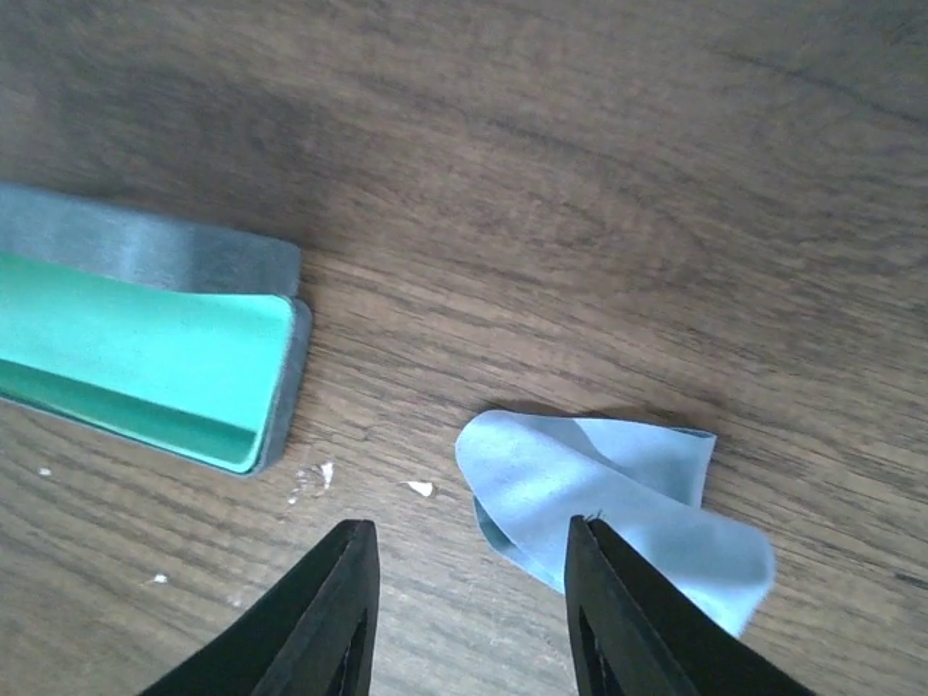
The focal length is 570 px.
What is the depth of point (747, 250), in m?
0.18
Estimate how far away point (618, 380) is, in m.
0.19
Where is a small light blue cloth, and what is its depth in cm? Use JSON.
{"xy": [537, 471], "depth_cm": 17.9}
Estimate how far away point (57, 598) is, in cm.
23.5
